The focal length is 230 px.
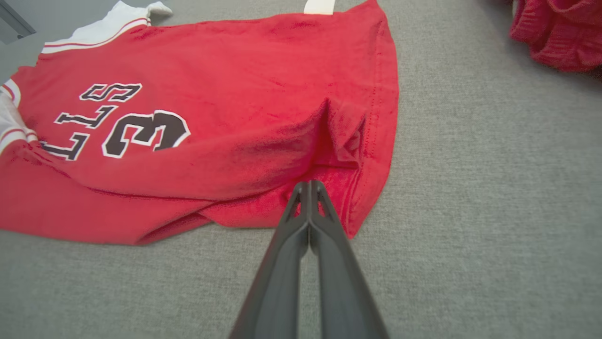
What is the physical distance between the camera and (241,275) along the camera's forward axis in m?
0.13

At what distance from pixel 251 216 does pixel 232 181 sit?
0.02m

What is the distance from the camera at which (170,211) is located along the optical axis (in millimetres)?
138

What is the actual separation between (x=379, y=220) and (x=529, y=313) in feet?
0.26

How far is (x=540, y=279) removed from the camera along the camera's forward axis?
0.353ft

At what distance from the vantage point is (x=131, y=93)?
20.3 centimetres

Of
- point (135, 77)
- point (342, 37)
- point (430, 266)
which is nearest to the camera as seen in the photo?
point (430, 266)

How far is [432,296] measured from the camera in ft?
0.37

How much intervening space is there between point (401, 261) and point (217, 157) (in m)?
0.11

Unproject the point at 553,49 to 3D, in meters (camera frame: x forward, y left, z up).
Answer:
(0.145, -0.170, 0.079)

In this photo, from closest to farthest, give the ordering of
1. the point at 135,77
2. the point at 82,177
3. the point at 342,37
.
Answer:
the point at 82,177 → the point at 342,37 → the point at 135,77

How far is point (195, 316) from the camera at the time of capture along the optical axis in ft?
0.41

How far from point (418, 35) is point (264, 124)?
154 millimetres

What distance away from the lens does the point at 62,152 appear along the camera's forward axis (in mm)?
182

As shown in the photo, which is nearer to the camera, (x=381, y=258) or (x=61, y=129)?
(x=381, y=258)

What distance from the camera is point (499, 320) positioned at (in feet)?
0.34

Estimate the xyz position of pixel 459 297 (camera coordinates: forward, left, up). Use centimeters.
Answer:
(11.0, -7.8, -6.3)

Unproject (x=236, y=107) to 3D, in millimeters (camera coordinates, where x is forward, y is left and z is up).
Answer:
(174, 48, 45)

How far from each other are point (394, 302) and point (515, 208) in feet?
0.27

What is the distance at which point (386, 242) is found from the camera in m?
0.12

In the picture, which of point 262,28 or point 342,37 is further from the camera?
point 262,28

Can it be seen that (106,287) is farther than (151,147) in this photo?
No

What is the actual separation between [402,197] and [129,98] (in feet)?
0.76
